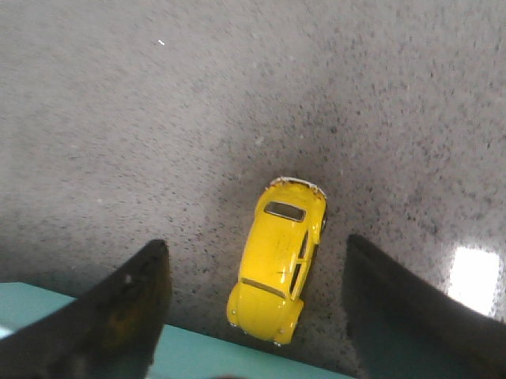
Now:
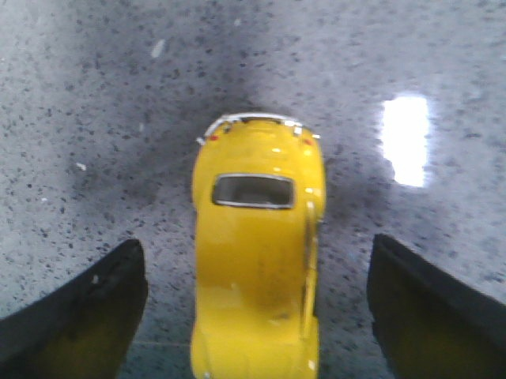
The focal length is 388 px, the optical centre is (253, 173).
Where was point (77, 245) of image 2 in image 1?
[185, 229]
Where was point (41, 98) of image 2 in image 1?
[196, 151]
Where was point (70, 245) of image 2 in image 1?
[182, 229]
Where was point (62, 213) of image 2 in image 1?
[184, 211]
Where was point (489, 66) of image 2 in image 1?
[423, 184]
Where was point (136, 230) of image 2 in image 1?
[219, 228]
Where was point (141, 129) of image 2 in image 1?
[238, 177]
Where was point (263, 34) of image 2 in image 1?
[311, 144]
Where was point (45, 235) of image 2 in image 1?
[171, 220]
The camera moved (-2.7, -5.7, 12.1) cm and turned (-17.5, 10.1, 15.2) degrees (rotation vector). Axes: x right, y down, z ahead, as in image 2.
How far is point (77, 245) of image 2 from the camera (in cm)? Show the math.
Match in image 1: (185, 229)
Lens distortion: small
Without the rotation = (185, 229) rotated by (17.5, -10.1, -15.2) degrees = (114, 137)
Shift in y = 137 - 245 = -108 px
Pixels from centre = 137 - 173 = -36 px
Depth = (focal length * move down - pixels from centre * move ahead) / shift = (388 * (-5.7) - (-36) * 12.1) / (-108) = (-2211.6 - (-435.6)) / (-108) = -1776 / (-108) = 16.4 cm
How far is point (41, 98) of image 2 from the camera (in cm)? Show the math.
Match in image 1: (196, 151)
Lens distortion: small
Without the rotation = (196, 151) rotated by (17.5, -10.1, -15.2) degrees = (97, 51)
Shift in x = 97 - 41 = 56 px
Pixels from centre = 97 - 253 = -156 px
Depth = (focal length * move right - pixels from centre * move ahead) / shift = (388 * (-2.7) - (-156) * 12.1) / 56 = (-1047.6 - (-1887.6)) / 56 = 840 / 56 = 15.0 cm
